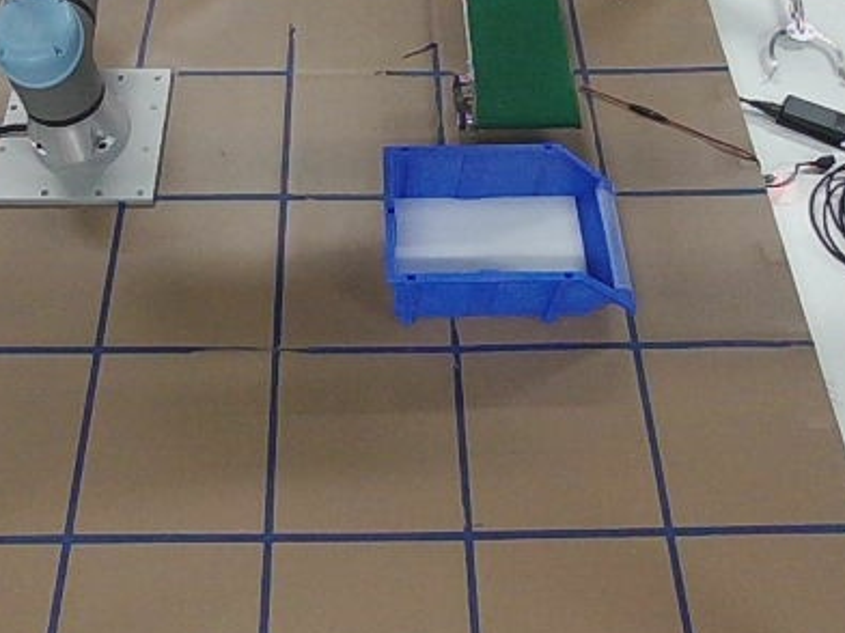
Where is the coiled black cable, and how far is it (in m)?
(837, 203), 1.248 m
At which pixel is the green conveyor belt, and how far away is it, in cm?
(520, 67), 121.1 cm
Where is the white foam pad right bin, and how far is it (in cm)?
(430, 233), 111.3 cm
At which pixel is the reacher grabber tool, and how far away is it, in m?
(798, 29), 1.425 m
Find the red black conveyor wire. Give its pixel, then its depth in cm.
(641, 110), 125.3 cm
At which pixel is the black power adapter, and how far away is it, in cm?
(802, 115), 132.3 cm
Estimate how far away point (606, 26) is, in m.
1.343
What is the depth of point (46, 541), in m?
0.945
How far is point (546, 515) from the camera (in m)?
0.954
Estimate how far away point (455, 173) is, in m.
1.086
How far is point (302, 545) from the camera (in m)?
0.940
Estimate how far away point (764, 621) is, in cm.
89.4
